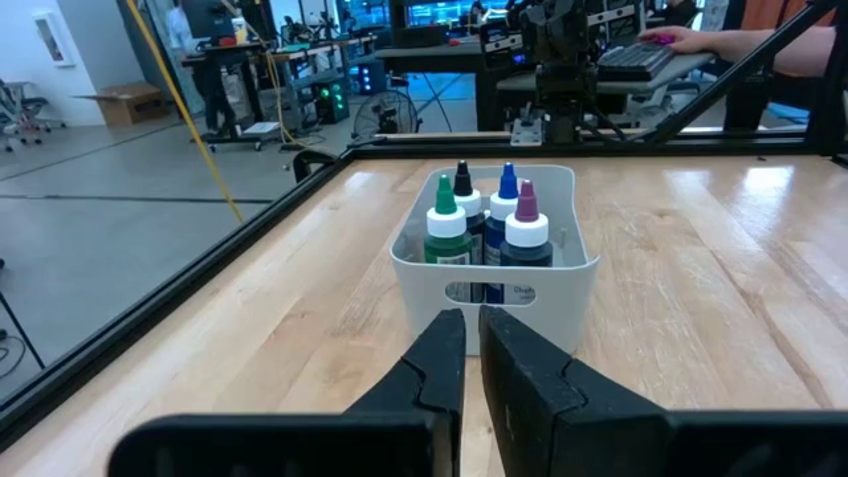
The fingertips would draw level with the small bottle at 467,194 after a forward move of 22.2 cm.
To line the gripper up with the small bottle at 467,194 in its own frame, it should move 1.9 cm to the right and 2.1 cm down.
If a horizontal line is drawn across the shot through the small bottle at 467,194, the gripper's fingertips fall below it.
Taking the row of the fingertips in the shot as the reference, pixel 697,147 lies above it.
